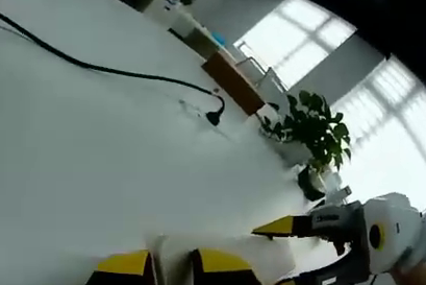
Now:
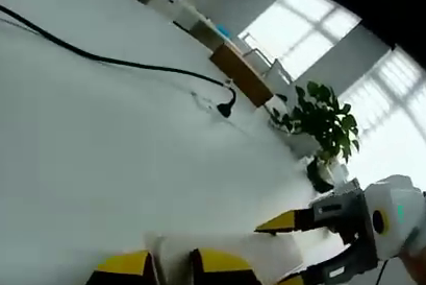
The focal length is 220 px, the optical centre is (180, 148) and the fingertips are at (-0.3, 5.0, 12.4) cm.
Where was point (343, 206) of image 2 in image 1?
[340, 217]
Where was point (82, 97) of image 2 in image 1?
[73, 104]
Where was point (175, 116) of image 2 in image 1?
[166, 124]
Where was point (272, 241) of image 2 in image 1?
[268, 245]
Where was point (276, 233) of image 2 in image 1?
[273, 237]
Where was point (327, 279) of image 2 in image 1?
out of view
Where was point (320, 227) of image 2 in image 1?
[314, 235]
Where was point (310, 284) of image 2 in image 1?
out of view
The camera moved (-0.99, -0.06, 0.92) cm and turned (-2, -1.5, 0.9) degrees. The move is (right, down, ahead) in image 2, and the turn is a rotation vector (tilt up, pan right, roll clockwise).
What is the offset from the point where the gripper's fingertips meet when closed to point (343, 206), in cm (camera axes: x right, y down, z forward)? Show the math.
Same point in image 1: (340, 217)
Lens distortion: too large to triangulate
Estimated depth ≈ 18.5 cm
Right of the camera ≈ 17.7 cm
Down from the camera ≈ 6.2 cm
From the fingertips = (right, down, depth) - fingertips = (17.7, 6.2, 18.5) - (-0.3, 5.0, 12.4) = (18.0, 1.2, 6.1) cm
Is that point where the fingertips would close? no
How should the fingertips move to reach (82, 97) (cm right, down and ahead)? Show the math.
Same point in image 1: (73, 104)
Lens distortion: too large to triangulate
Estimated depth ≈ 21.8 cm
Right of the camera ≈ -10.6 cm
Down from the camera ≈ -5.5 cm
From the fingertips = (right, down, depth) - fingertips = (-10.6, -5.5, 21.8) - (-0.3, 5.0, 12.4) = (-10.3, -10.5, 9.4) cm
Is that point where the fingertips would close? no
